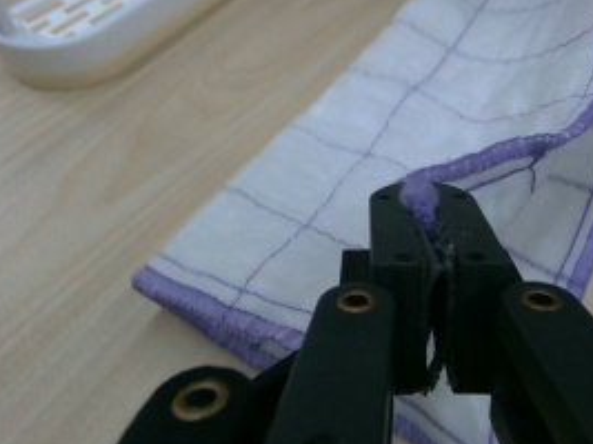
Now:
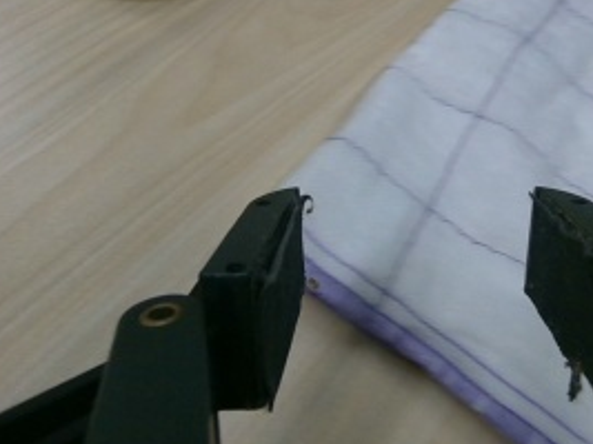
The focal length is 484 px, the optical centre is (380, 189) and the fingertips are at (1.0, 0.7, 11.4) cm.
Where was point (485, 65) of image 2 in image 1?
[375, 113]
